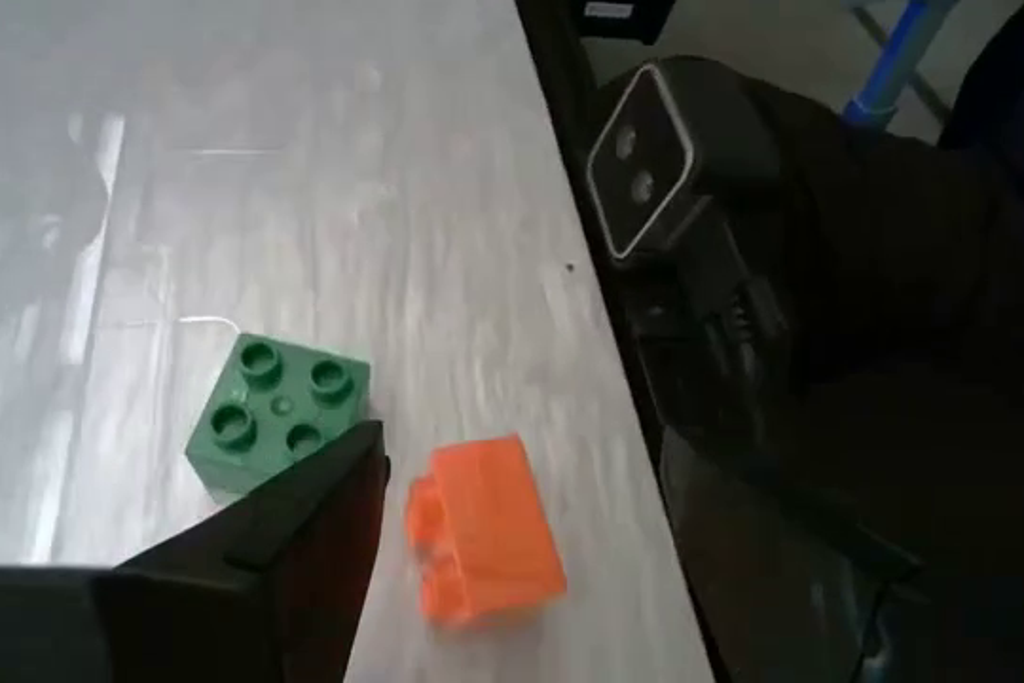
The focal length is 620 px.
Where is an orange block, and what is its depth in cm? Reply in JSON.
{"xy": [484, 528], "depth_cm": 11.5}
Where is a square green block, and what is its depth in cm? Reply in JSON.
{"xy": [279, 410], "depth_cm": 13.4}
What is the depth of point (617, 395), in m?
0.173
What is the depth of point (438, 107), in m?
0.226
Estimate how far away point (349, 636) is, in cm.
8.5
